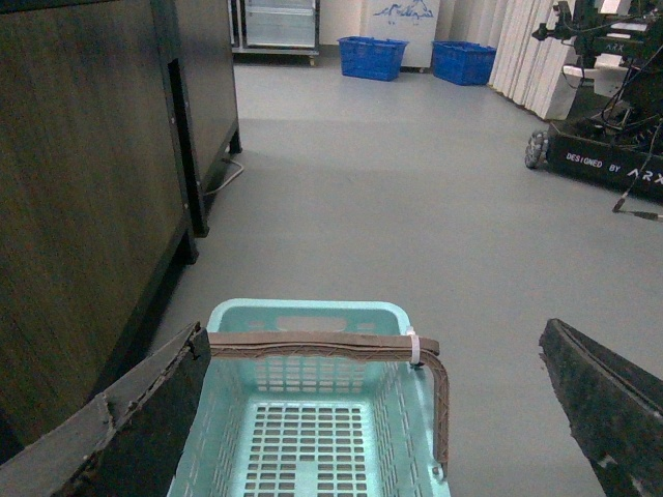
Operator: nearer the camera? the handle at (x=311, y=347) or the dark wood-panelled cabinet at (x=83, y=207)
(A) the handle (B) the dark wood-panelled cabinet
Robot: A
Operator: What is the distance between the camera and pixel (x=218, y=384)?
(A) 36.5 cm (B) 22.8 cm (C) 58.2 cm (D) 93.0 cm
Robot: C
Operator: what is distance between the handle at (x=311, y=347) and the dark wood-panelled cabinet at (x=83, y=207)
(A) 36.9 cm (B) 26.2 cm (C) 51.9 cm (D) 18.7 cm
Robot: A
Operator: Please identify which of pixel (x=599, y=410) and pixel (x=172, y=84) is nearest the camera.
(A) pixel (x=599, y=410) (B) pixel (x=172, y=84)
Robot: A
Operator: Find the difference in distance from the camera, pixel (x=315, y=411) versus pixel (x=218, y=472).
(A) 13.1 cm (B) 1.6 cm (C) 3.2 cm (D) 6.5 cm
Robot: A
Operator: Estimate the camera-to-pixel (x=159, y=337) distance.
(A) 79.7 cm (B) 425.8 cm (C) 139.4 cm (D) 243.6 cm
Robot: A
